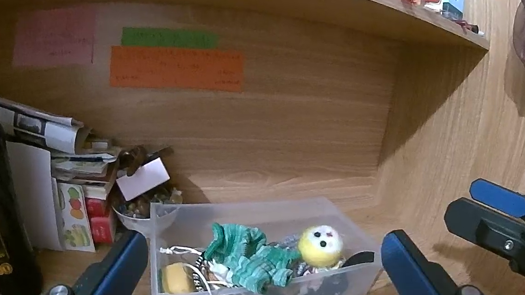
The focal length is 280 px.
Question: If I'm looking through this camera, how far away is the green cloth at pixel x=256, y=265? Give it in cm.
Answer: Maybe 23.5 centimetres.

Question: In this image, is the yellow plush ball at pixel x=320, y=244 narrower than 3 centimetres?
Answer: no

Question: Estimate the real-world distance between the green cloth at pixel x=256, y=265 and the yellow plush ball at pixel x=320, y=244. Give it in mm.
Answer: Best guess: 77 millimetres.

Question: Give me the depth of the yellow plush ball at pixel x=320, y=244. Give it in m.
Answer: The camera is 0.276 metres from the yellow plush ball at pixel x=320, y=244.

